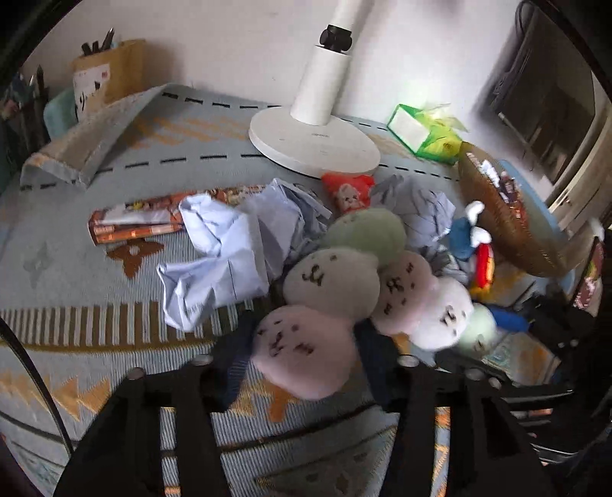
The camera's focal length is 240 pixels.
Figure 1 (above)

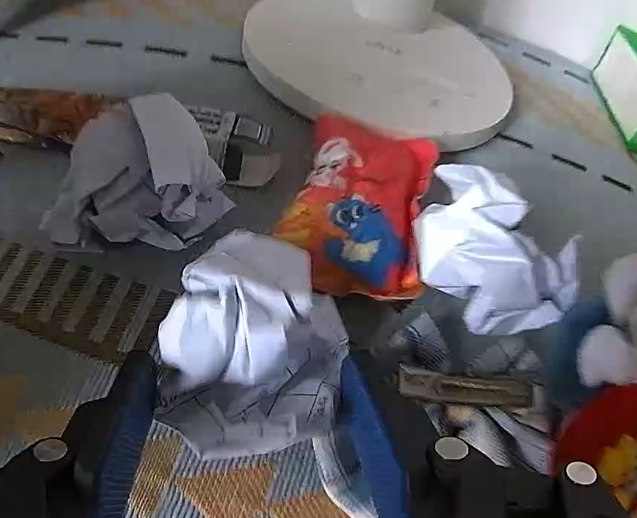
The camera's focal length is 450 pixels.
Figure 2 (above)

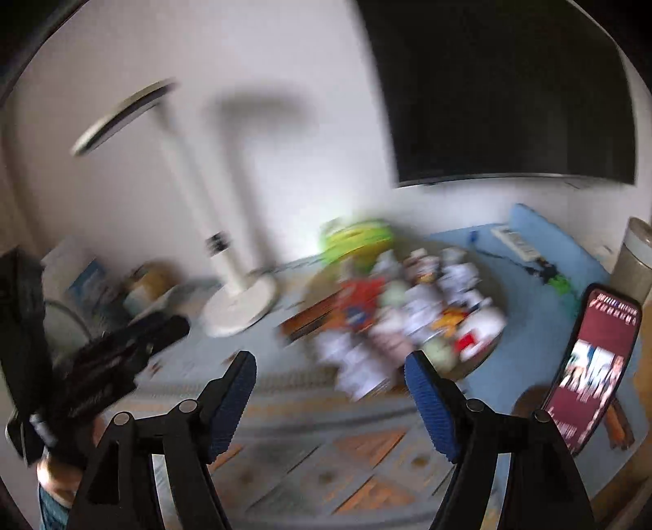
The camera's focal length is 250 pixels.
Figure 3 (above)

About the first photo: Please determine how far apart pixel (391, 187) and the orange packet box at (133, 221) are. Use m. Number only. 0.167
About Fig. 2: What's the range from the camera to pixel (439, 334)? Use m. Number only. 0.137
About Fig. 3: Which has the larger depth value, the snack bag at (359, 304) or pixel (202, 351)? pixel (202, 351)
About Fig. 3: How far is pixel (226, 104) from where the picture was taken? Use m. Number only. 0.335
